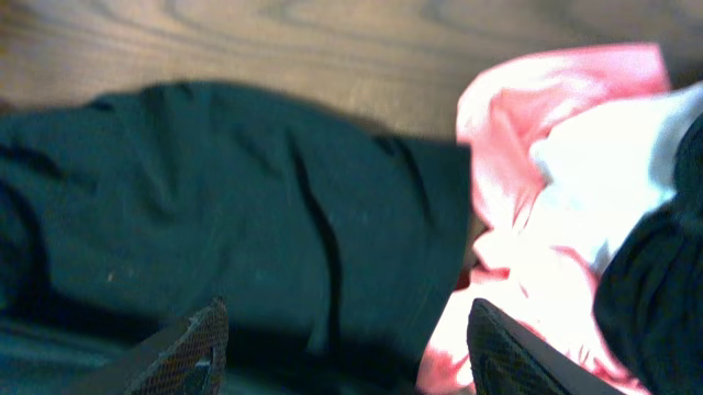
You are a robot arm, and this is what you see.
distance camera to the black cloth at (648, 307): 7.3 in
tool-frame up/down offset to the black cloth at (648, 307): Down 2.3 in
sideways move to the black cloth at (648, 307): Right 6.2 in
